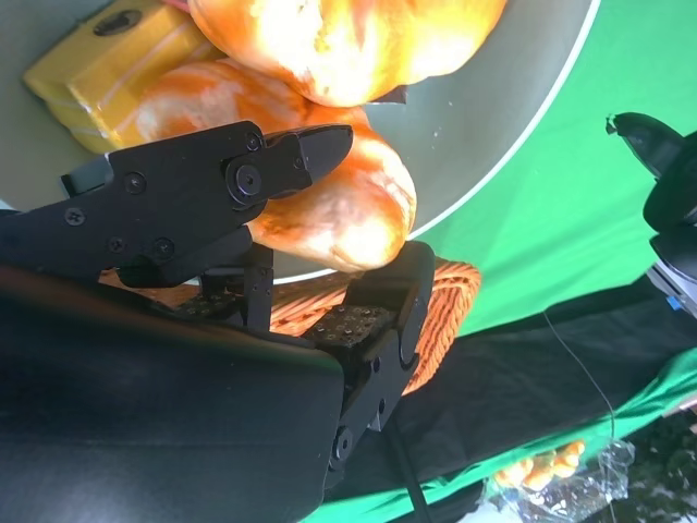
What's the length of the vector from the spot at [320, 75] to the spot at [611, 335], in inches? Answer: Straight line: 41.6in.
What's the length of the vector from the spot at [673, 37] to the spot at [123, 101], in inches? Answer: Straight line: 13.4in.
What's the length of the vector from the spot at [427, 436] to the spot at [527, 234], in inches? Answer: Straight line: 22.5in.
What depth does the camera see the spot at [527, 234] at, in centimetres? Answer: It's roughly 40.9cm from the lens.
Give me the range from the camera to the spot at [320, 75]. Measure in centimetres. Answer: About 14.1cm.
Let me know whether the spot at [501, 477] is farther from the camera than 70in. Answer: No
